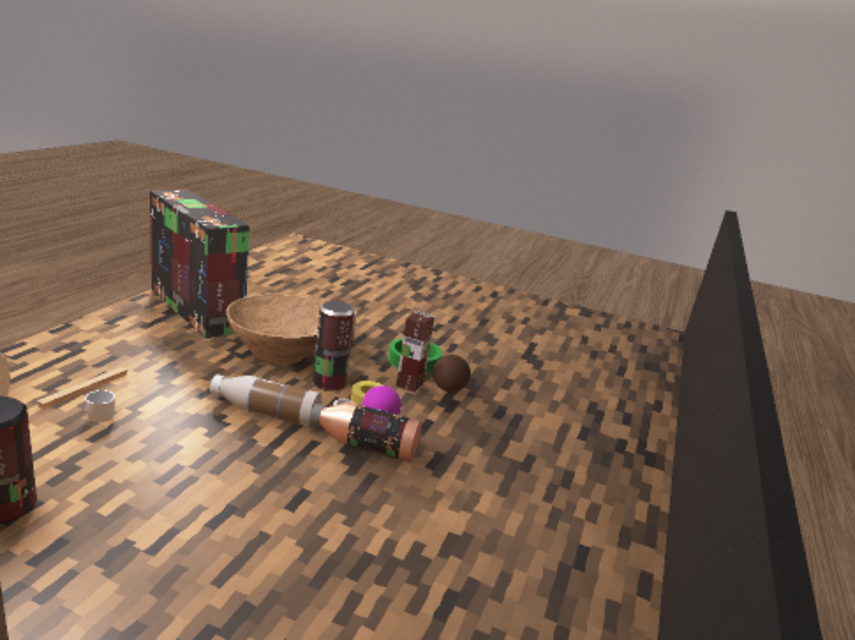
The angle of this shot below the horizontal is 22°.
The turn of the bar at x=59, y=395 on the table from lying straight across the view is 63°.
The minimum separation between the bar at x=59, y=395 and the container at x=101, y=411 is 2.0 inches.
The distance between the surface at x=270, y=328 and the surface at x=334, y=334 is 8.5 inches.
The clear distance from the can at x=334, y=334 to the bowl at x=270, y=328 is 0.3 inches.
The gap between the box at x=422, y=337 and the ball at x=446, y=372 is 0.5 inches.
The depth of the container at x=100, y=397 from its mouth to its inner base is 1.0 inches.
